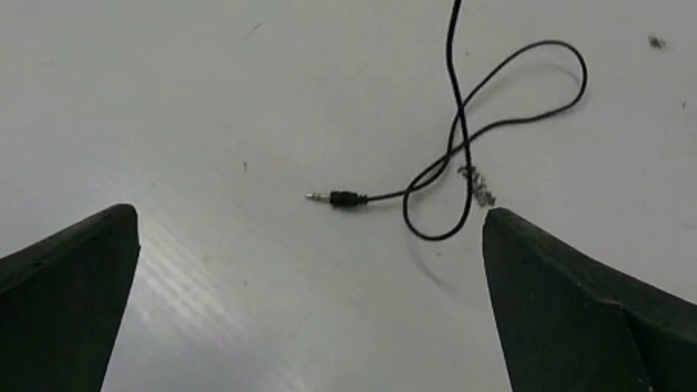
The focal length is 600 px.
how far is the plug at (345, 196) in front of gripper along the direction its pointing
10.9 centimeters in the pointing direction.

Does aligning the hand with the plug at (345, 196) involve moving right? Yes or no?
yes

